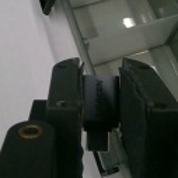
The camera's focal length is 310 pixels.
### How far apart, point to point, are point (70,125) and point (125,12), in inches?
Looks like 6.7 inches.

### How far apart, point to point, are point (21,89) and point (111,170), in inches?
Looks like 3.2 inches.

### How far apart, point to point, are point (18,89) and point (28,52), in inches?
Looks like 1.1 inches.

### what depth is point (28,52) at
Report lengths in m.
About 0.215 meters from the camera.

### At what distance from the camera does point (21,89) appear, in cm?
Its depth is about 20.7 centimeters.

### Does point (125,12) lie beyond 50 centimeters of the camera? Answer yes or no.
no

